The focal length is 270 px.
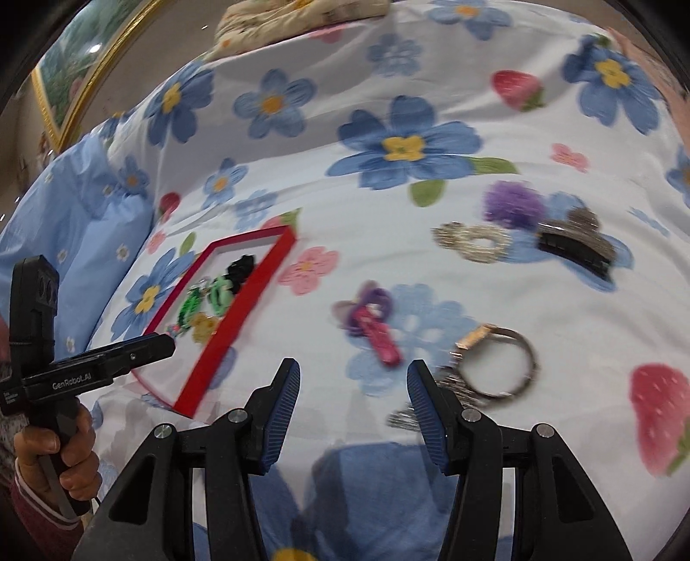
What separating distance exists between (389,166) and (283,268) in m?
0.250

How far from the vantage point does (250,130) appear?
1.553 feet

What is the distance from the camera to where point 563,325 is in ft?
0.543

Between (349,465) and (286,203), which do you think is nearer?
(349,465)

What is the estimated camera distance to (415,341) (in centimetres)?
21.1

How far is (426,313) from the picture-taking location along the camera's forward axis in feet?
0.732

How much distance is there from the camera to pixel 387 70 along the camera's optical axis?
0.381 m

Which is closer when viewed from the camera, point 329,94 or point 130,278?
point 329,94

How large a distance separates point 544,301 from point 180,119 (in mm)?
778

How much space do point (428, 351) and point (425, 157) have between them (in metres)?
0.353

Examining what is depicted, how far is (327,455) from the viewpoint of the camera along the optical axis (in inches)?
5.70

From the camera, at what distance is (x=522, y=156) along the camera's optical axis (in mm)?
328

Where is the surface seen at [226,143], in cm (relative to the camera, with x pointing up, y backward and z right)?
(35.7, -49.9, -29.2)

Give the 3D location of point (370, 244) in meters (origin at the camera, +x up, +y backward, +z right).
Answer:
(0.059, -0.304, 0.023)

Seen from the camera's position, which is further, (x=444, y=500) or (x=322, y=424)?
(x=322, y=424)

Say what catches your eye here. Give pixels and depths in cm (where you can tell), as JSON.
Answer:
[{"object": "light blue pillow", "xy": [86, 225]}, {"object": "pink-purple clip", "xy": [373, 326], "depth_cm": 22.0}, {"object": "silver bracelet", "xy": [496, 367]}, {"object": "purple pom", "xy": [513, 205], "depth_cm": 24.2}]

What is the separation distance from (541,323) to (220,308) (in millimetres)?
364

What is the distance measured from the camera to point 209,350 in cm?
25.1
